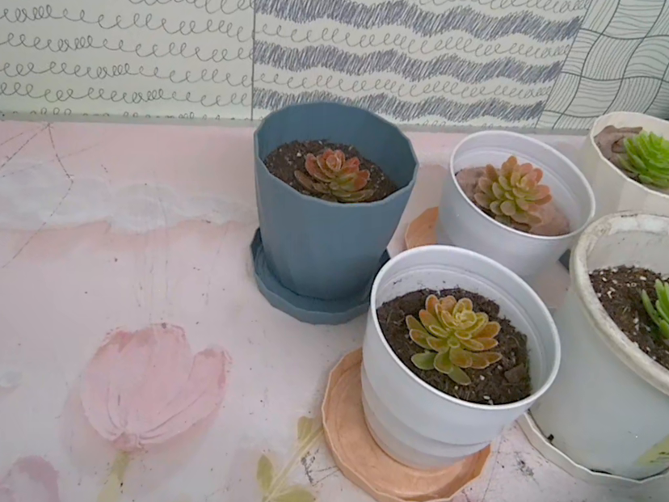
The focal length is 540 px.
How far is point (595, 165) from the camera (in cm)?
51.1
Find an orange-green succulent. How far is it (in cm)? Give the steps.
Pixel: (452, 329)
Endpoints: (422, 309), (480, 368)
Span in pixels = sqrt((480 - 422)^2 + (368 - 309)^2) = 83 px
True span: about 5.2 cm
Depth = focal length * true span / span in pixels = 540 * 5.2 / 83 = 33.8 cm
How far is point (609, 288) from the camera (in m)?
0.420
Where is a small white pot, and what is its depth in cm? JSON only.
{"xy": [431, 430], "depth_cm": 33.9}
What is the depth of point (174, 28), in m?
0.601
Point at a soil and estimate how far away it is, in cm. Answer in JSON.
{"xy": [501, 382], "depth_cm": 36.7}
